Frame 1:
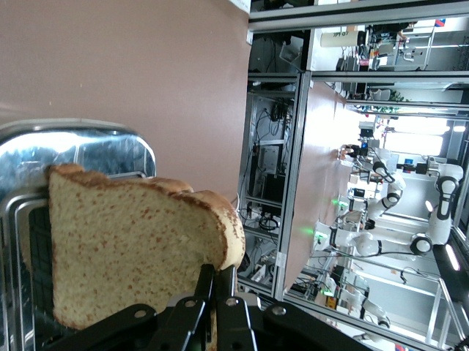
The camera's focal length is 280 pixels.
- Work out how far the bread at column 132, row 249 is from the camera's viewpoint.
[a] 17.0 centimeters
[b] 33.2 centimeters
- a
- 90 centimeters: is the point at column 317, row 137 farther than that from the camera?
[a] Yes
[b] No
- a
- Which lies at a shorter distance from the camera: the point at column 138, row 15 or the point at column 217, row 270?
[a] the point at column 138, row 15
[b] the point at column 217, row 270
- b
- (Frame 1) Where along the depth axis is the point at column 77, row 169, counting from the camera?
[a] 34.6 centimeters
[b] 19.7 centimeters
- b
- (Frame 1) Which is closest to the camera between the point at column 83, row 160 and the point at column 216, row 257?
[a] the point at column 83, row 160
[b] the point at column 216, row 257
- b
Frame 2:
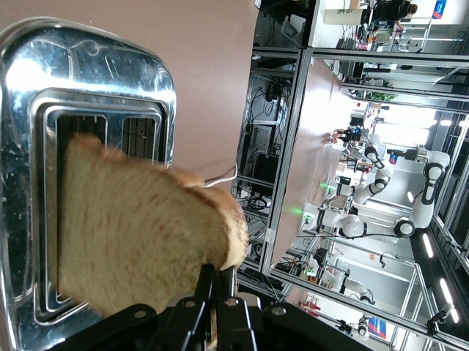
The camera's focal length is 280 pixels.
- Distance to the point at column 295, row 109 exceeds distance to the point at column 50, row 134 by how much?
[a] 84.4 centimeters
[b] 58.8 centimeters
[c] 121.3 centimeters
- c
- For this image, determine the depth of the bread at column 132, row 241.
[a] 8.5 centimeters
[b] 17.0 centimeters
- b
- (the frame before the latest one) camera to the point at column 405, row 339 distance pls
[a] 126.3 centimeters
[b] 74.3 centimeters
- a
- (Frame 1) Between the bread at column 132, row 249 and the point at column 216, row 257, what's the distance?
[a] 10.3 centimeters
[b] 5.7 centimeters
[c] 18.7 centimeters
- b
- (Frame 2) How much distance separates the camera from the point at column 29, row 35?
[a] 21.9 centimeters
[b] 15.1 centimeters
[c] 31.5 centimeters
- b
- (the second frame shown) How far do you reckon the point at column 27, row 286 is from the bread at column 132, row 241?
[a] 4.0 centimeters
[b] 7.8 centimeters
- b
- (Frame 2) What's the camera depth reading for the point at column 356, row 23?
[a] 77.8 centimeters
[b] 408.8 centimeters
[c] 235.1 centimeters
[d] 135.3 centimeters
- d
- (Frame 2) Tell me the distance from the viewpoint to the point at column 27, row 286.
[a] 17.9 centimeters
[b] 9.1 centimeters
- a
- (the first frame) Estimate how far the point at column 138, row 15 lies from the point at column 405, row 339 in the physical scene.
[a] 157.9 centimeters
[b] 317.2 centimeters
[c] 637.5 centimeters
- a
